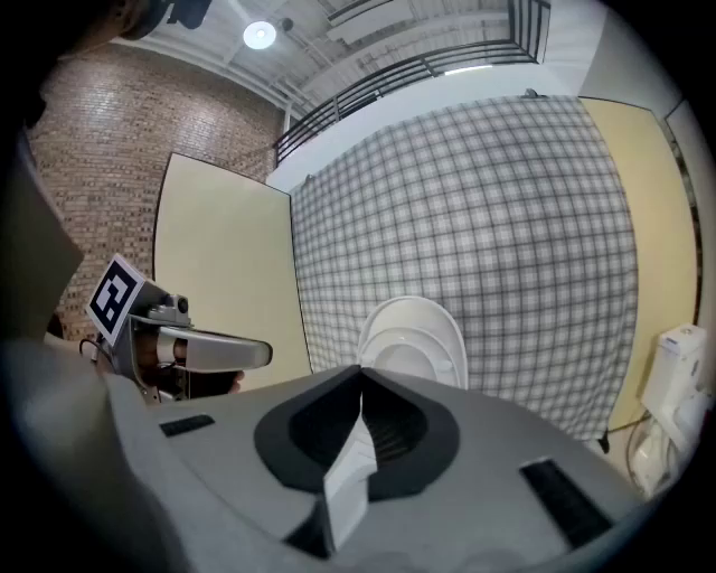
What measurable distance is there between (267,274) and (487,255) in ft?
3.80

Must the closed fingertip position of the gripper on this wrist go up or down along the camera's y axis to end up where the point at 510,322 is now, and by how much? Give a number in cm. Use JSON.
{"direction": "down", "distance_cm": 9.0}

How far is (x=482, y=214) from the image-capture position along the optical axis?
0.52m

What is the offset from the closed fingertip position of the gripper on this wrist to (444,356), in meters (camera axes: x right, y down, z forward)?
(0.238, 0.144, 0.306)

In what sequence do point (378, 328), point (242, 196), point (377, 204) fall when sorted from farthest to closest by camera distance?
1. point (242, 196)
2. point (377, 204)
3. point (378, 328)

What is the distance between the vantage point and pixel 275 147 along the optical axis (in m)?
2.36

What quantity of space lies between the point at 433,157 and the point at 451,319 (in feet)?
2.13

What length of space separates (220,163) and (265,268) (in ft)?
7.02

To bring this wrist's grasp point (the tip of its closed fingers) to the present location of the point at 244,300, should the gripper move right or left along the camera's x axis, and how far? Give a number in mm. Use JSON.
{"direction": "left", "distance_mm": 657}

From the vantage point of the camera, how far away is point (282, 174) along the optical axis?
200.6 centimetres

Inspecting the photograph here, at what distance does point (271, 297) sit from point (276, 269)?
0.631ft

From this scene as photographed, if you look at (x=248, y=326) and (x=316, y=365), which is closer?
(x=248, y=326)

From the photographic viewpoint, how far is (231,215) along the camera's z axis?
2.583 feet

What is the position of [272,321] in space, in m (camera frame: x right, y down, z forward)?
(-0.565, 0.241, 1.005)

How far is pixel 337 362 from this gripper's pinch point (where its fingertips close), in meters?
1.02

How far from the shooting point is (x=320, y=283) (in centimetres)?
104.3

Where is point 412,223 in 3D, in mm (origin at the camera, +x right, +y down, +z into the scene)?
(216, -253, 658)

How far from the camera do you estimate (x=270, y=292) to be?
39.85 inches

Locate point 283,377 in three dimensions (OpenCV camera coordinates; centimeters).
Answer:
(-51.9, 63.5, 100.6)

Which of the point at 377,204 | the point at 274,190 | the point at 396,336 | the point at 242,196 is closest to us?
the point at 396,336

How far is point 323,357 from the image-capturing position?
1.11 m

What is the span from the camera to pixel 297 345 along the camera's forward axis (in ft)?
3.78

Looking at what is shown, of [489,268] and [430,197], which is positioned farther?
[430,197]

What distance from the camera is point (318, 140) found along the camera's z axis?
5.288ft

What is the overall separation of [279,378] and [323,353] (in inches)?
13.87

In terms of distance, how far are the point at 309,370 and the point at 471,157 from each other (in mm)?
1609

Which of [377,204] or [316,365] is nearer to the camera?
[377,204]
